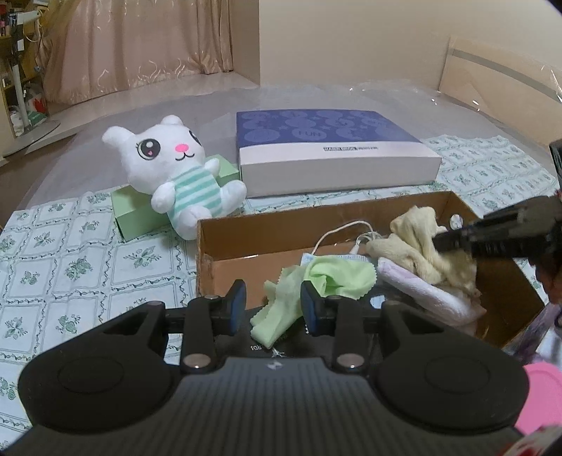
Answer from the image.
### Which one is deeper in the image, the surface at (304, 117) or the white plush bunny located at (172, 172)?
surface at (304, 117)

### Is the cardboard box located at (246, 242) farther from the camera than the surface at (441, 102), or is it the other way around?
surface at (441, 102)

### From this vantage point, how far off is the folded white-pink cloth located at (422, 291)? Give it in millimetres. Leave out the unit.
212

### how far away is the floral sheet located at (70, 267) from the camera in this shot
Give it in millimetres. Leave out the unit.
274

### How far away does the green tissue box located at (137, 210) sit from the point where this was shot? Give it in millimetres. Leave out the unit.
311

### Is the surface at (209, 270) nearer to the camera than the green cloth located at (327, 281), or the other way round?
green cloth located at (327, 281)

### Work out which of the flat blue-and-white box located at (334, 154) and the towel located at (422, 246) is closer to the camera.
towel

